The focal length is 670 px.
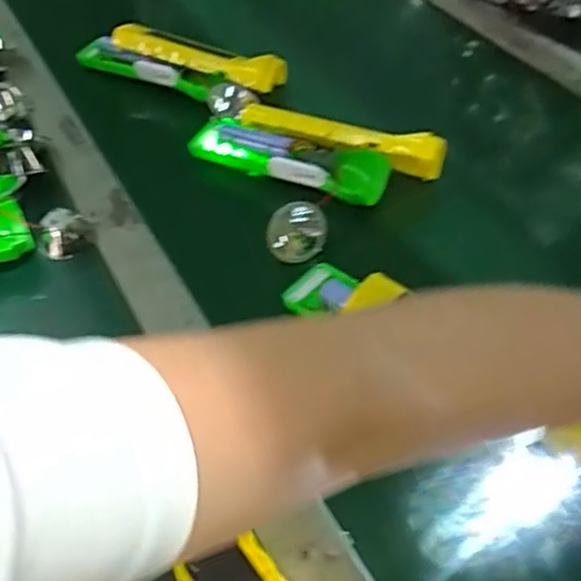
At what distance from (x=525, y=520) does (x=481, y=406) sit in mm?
192

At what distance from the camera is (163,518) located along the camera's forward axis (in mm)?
205

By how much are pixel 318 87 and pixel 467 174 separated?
21.9 centimetres

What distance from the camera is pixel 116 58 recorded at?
63.9 cm

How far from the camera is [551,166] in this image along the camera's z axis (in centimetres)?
79.1

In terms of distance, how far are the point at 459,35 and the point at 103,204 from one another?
48.0 centimetres

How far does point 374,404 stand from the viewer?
0.830 ft

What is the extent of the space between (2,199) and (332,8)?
0.499 meters

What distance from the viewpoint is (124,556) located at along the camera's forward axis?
0.659ft

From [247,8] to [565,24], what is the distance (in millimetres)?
362

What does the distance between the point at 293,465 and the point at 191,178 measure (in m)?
0.543

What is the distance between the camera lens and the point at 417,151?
20.67 inches

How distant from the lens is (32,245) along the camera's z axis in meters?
0.489

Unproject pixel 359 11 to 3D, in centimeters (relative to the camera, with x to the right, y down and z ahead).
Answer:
(8.0, -33.5, 81.9)

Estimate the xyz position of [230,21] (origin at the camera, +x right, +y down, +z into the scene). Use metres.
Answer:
(-0.078, -0.340, 0.847)

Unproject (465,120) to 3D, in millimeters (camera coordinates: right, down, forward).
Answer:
(203, -201, 817)

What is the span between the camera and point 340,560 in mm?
360

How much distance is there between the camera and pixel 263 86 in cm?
61.5
